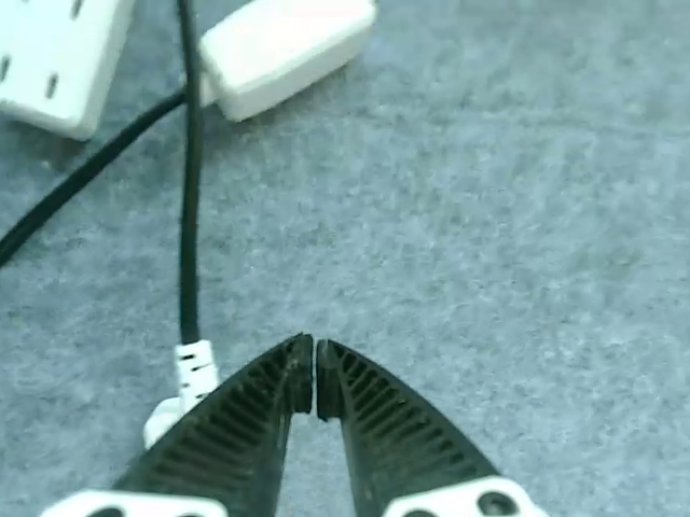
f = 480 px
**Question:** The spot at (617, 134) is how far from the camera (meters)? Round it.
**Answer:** 0.19 m

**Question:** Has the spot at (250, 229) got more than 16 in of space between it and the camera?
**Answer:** no

